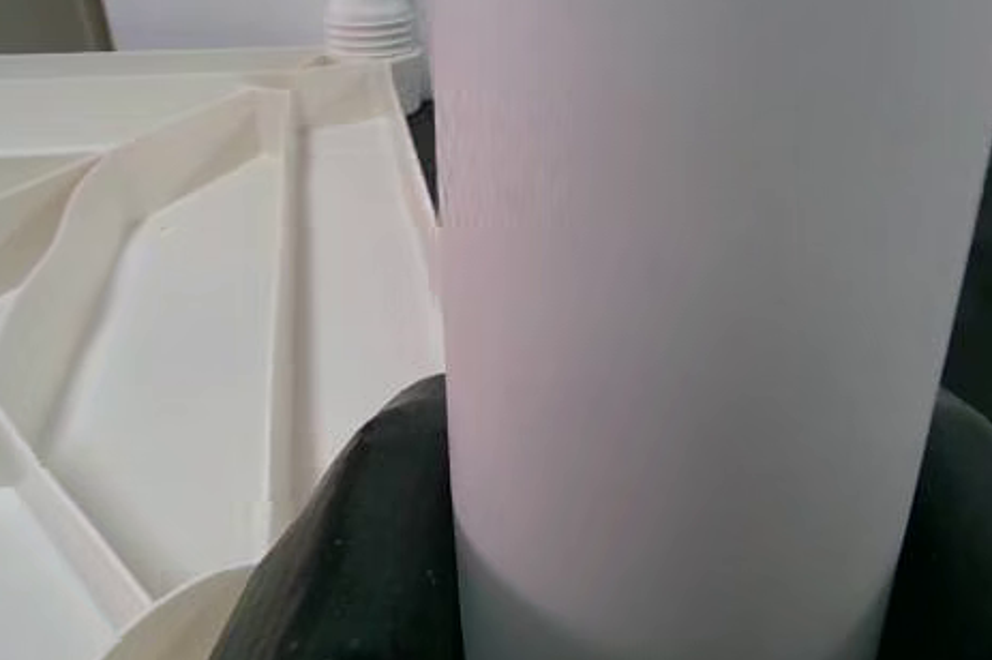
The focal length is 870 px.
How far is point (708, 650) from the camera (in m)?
0.058
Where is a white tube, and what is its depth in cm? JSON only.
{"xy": [723, 31], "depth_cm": 4.9}
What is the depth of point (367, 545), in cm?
6.1
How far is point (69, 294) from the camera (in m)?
0.269
